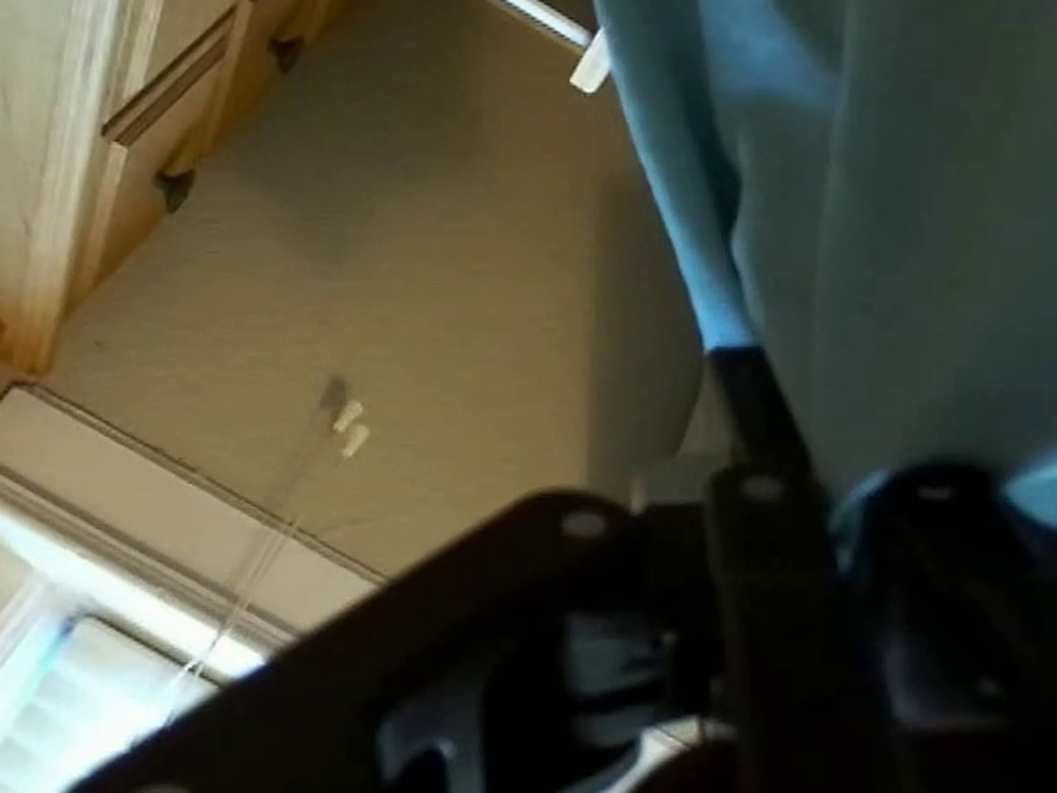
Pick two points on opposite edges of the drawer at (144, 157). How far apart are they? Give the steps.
True size ≈ 16.9 cm
Edge pixels: (86, 253), (232, 15)
Size in pixels = √((232 - 86)² + (253 - 15)²) = 279 px
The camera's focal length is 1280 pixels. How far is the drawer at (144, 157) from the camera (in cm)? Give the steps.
Depth = focal length · true size / size in pixels = 1280 · 16.9 / 279 = 77.5 cm
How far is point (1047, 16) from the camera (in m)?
0.140
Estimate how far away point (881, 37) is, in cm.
14.2
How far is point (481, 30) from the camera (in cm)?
123.3
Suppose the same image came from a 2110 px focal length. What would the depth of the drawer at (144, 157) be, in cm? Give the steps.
Depth = focal length · true size / size in pixels = 2110 · 16.9 / 279 = 127.8 cm
